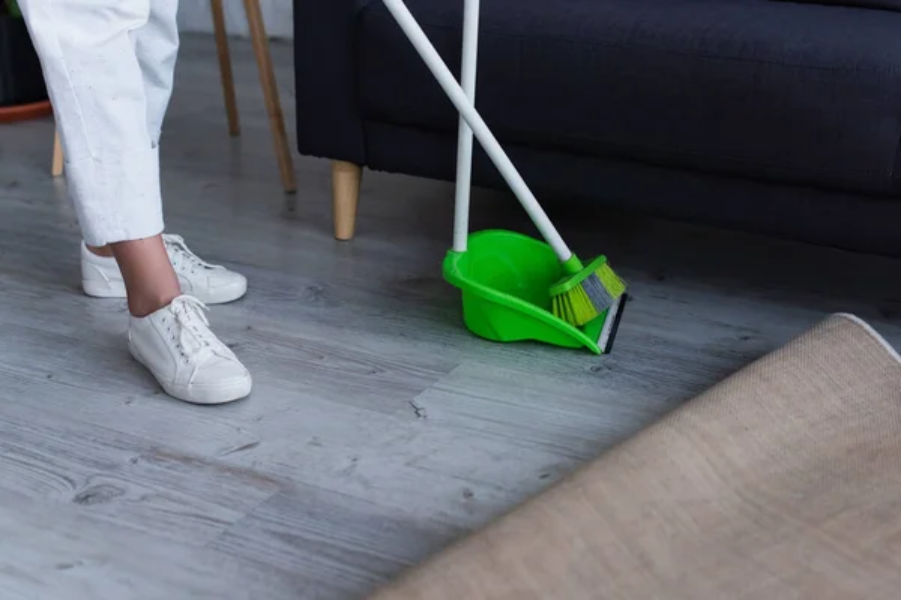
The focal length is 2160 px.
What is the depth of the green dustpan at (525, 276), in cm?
317.6
